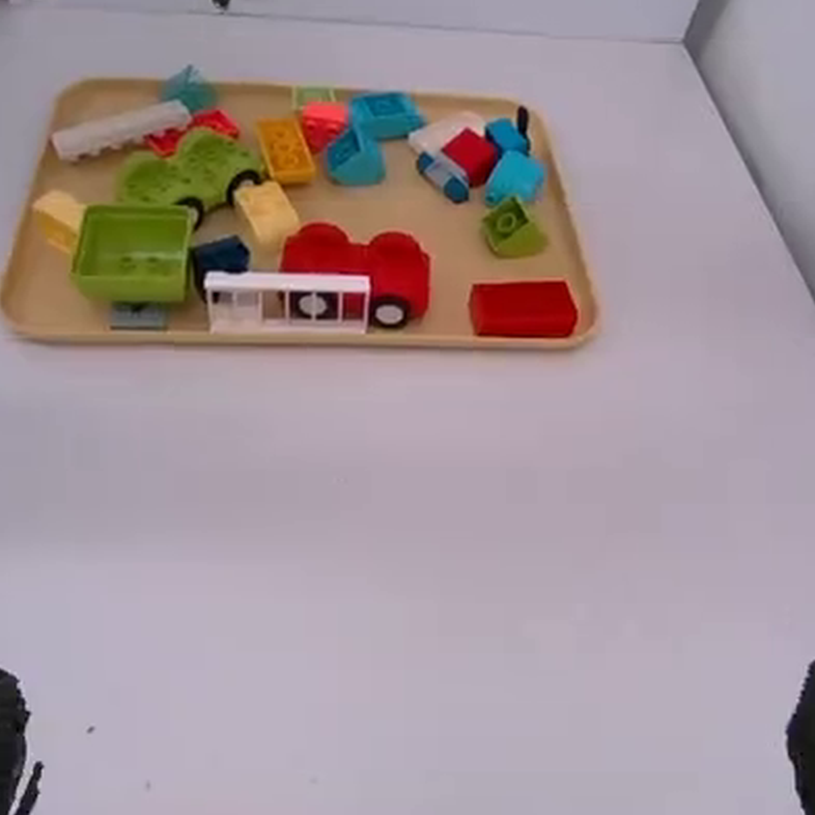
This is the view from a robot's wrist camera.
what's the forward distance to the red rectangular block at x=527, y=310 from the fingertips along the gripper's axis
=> 42.5 cm
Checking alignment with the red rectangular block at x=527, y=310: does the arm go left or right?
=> right
